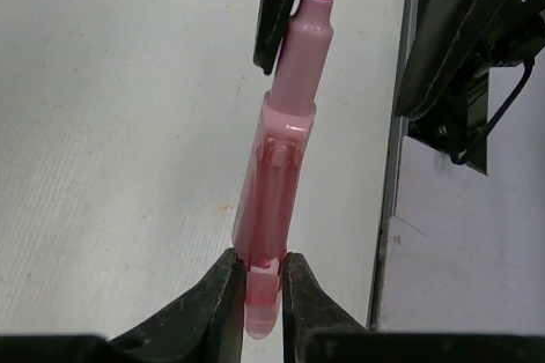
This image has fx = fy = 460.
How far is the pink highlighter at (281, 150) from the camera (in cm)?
12.0
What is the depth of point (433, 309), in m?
0.41
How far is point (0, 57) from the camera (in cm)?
31.7
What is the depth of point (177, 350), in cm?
7.0
